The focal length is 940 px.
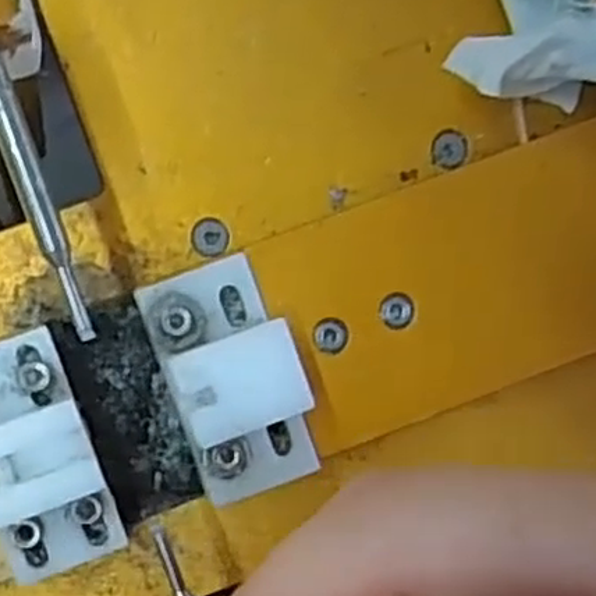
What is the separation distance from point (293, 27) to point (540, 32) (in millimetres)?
53

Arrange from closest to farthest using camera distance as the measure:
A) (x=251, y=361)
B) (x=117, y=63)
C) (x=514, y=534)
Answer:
1. (x=514, y=534)
2. (x=251, y=361)
3. (x=117, y=63)

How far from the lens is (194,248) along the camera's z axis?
21.7cm

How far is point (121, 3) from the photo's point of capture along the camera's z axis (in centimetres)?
21.6

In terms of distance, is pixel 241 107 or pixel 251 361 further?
pixel 241 107

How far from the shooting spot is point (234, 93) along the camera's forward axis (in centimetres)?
22.1

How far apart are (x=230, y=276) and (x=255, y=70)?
0.050m

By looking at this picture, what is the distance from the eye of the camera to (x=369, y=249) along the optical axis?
0.729ft

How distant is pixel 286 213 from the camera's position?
0.726 ft

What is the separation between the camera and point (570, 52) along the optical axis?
220 millimetres

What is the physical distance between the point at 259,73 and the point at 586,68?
71 mm

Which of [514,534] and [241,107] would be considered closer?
[514,534]

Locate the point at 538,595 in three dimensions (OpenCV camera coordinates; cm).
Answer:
(2.9, 3.6, 11.5)

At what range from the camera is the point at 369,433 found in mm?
212

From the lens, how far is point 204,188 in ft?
0.716

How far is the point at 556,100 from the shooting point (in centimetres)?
23.8

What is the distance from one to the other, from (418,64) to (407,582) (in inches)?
5.67

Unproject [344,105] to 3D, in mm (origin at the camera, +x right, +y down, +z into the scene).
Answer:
(10, -44, 227)

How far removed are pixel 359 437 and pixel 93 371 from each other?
6.3cm

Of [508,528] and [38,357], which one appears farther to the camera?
[38,357]

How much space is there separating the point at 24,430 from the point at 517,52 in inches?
5.18

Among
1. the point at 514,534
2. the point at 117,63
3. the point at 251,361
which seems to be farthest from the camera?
the point at 117,63

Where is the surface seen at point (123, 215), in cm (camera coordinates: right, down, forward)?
(-4.0, -1.9, 21.3)
